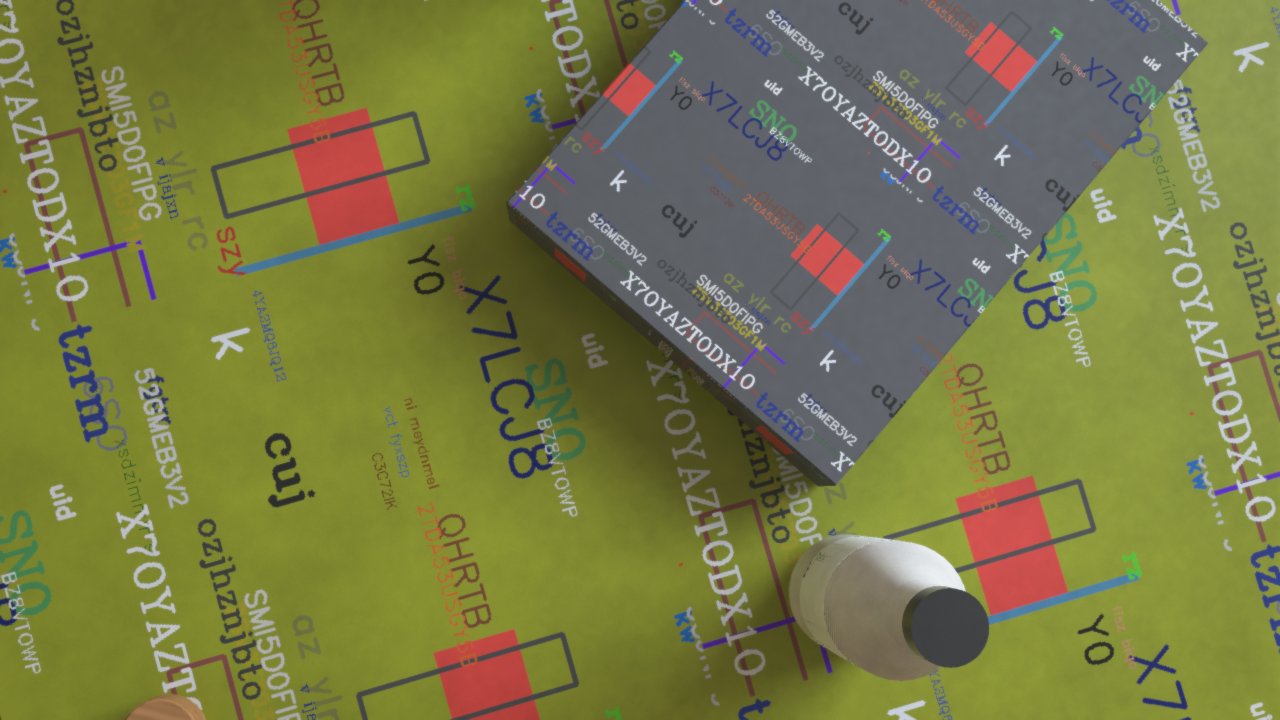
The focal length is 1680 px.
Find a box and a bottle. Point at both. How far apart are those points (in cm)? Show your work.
Box: pixel (839, 188), depth ~ 82.6 cm
Bottle: pixel (886, 606), depth ~ 68.6 cm
Gap across the image ~ 18.5 cm
Depth gap = 82.6 - 68.6 = 14.0 cm
Distance = sqrt(gap across the image**2 + depth gap**2) = sqrt(18.5**2 + 14.0**2) = 23.2 cm
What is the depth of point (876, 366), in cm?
82.0
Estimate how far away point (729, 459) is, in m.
0.871
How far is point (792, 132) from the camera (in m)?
0.827
